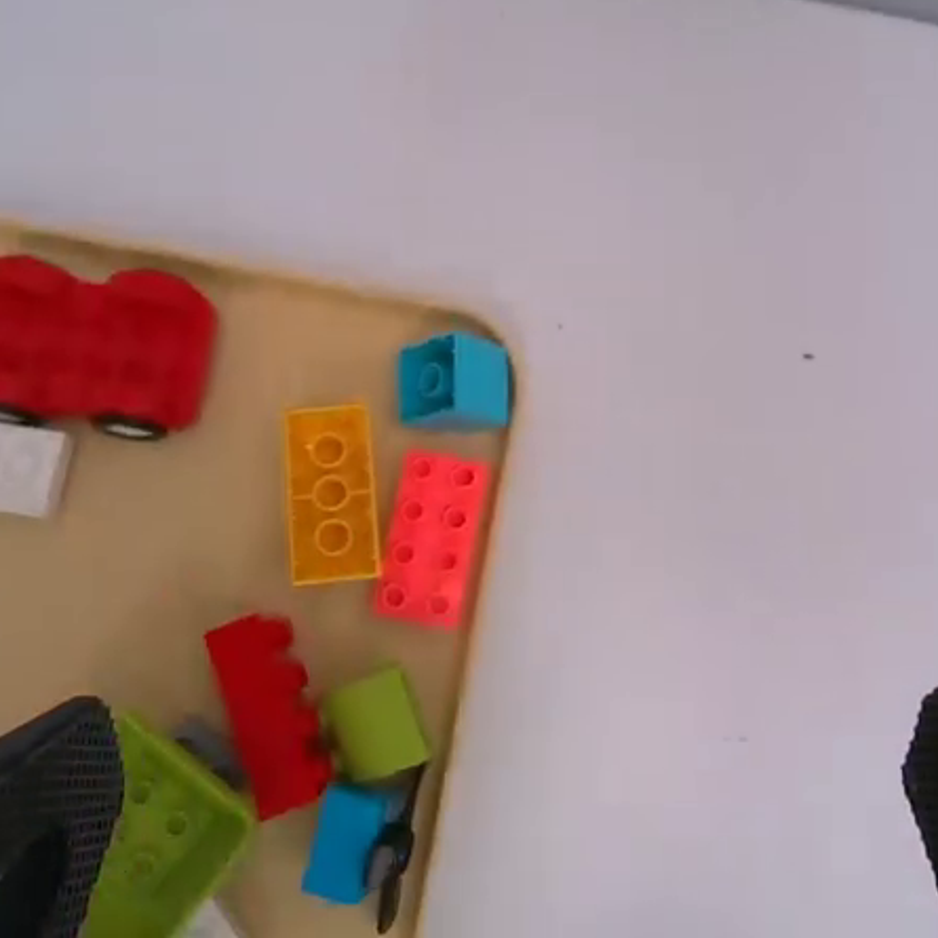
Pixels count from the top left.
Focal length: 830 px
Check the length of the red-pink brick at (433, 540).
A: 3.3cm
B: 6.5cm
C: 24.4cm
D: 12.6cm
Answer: B
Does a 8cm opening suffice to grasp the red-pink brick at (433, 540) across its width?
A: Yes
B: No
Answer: A
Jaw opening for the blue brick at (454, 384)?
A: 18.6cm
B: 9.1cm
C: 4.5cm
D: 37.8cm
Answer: C
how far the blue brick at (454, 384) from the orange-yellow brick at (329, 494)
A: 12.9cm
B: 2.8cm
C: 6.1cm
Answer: C
